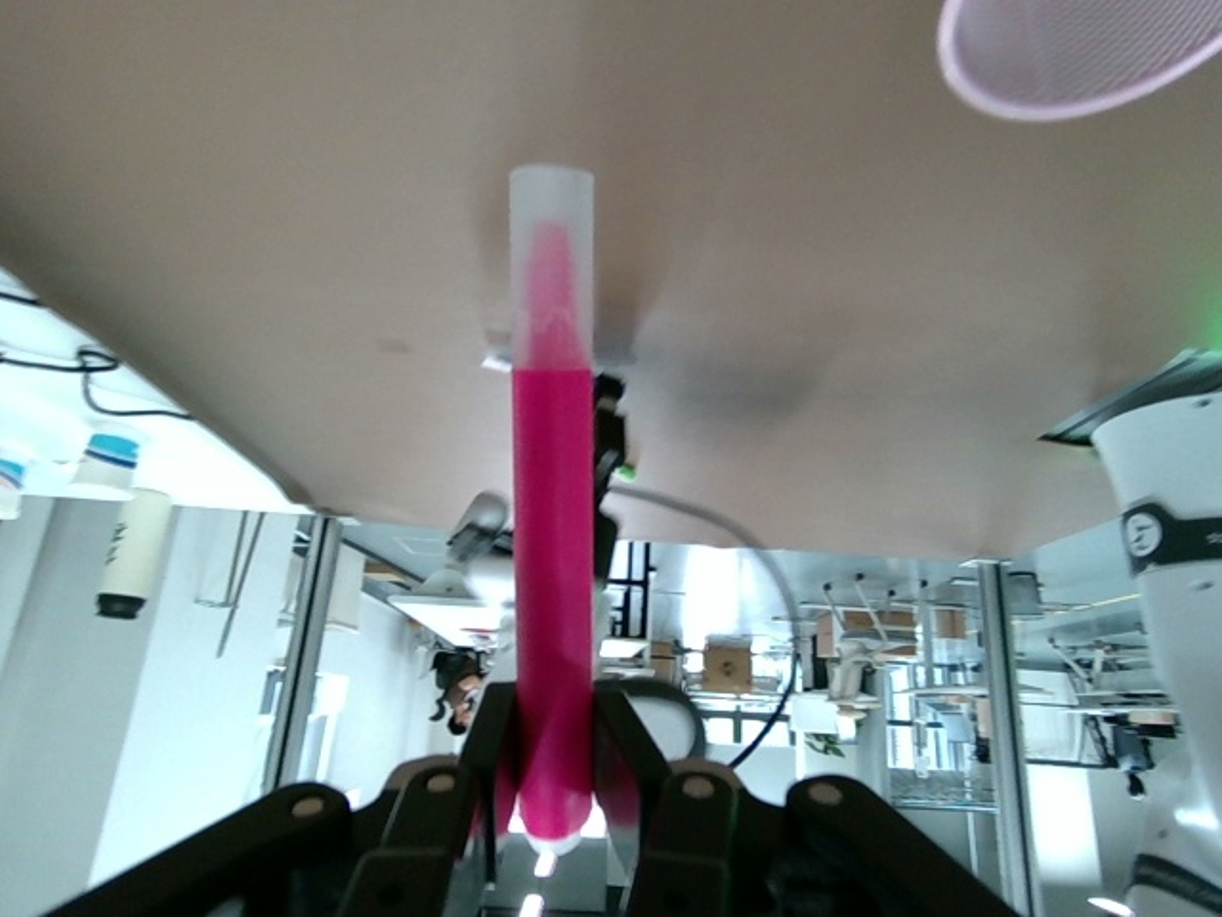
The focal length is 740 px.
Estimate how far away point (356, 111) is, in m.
0.391
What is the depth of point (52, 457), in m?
1.002
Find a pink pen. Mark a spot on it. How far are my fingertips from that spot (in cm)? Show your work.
Where the fingertips would meet: at (567, 730), depth: about 16.4 cm
Pink pen: at (548, 195), depth: about 13.7 cm
Ahead = object depth - fingertip depth = 13.7 - 16.4 = -2.7 cm
Right of the fingertips: about -0.2 cm
Down from the fingertips: about -10.9 cm
Straight-line distance = sqrt(ahead^2 + right^2 + down^2) = sqrt((-2.7)^2 + (-0.2)^2 + (-10.9)^2) = 11.2 cm
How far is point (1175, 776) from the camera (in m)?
0.617
